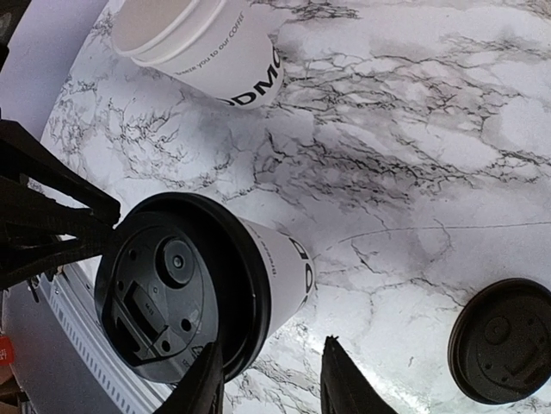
The lidless white cup at (209, 43) is the target; the vertical direction the round black plastic lid at (500, 341) needs to travel in the image is up.
The correct sideways move for the gripper to line up with the round black plastic lid at (500, 341) is to the right.
The gripper lines up with the lidless white cup at (209, 43) by moving to the left.
